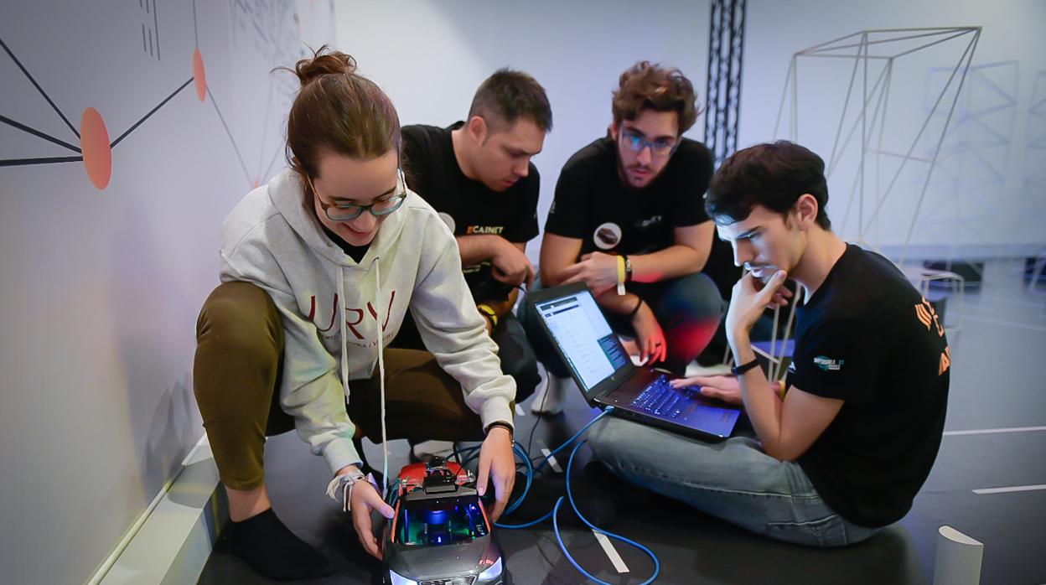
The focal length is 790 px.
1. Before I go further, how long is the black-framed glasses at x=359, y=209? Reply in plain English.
The maximum extent of the black-framed glasses at x=359, y=209 is roughly 0.13 meters.
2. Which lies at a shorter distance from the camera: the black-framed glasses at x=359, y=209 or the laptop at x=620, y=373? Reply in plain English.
Comparing the black-framed glasses at x=359, y=209 with the laptop at x=620, y=373, the nearer to the camera is the black-framed glasses.
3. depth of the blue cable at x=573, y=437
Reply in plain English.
From the lens, the blue cable at x=573, y=437 is about 1.81 meters away.
